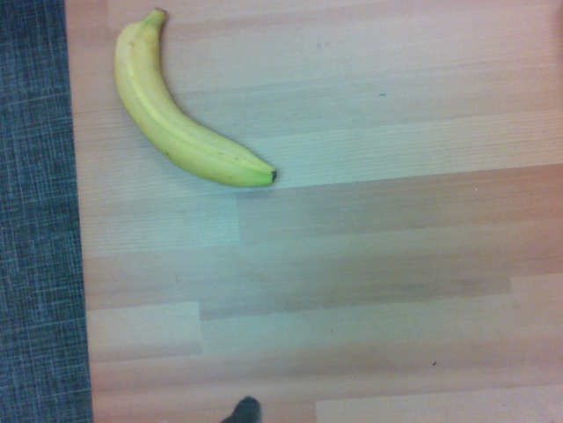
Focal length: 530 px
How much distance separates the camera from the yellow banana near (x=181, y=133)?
About 41.3 cm from the camera.
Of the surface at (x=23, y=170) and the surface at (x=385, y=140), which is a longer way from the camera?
Farther: the surface at (x=23, y=170)
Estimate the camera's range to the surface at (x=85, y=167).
It's roughly 44.8 cm from the lens.
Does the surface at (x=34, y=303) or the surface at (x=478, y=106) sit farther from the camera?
the surface at (x=34, y=303)
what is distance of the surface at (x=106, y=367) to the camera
43.9 cm from the camera.
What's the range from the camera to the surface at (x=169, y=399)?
Approximately 43.4 cm.
